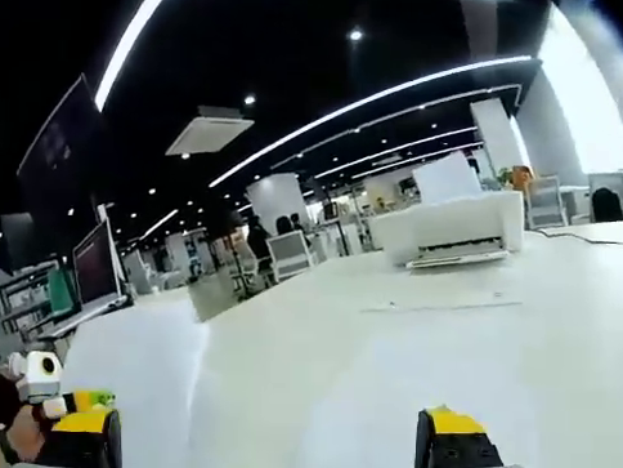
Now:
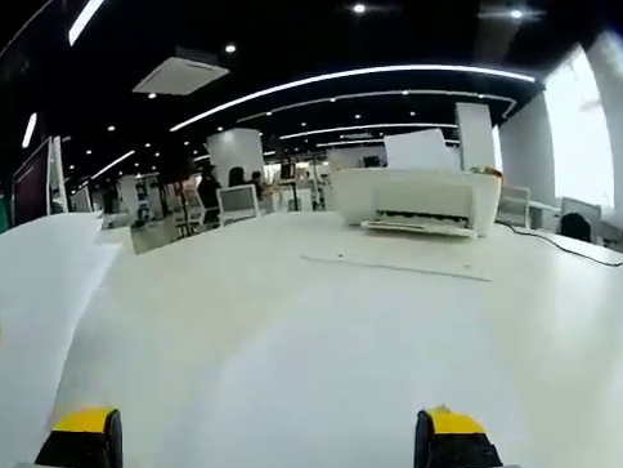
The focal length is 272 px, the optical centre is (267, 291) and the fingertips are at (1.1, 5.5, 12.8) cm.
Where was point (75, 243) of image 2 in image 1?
[176, 328]
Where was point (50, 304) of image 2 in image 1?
[168, 380]
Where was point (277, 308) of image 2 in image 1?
[347, 361]
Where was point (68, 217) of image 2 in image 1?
[162, 303]
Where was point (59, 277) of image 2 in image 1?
[171, 357]
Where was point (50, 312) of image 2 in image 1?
[169, 386]
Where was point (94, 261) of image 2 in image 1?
[195, 343]
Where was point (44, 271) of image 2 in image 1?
[154, 352]
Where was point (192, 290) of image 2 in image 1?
[274, 351]
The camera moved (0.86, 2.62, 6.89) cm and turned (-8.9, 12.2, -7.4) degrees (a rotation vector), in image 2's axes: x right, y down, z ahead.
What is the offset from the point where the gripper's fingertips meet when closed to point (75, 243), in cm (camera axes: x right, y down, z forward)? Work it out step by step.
Same point in image 1: (176, 328)
Lens distortion: too large to triangulate
Estimated depth ≈ 20.4 cm
Right of the camera ≈ -17.8 cm
Down from the camera ≈ -4.5 cm
Offset = (right, down, depth) - fingertips = (-17.8, -4.5, 20.4) - (1.1, 5.5, 12.8) = (-18.9, -10.0, 7.6) cm
Between the fingers? no
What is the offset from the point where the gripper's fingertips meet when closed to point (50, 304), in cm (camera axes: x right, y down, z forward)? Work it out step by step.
Same point in image 1: (168, 380)
Lens distortion: too large to triangulate
Estimated depth ≈ 16.6 cm
Right of the camera ≈ -17.3 cm
Down from the camera ≈ 1.1 cm
Offset = (right, down, depth) - fingertips = (-17.3, 1.1, 16.6) - (1.1, 5.5, 12.8) = (-18.4, -4.4, 3.8) cm
Between the fingers? no
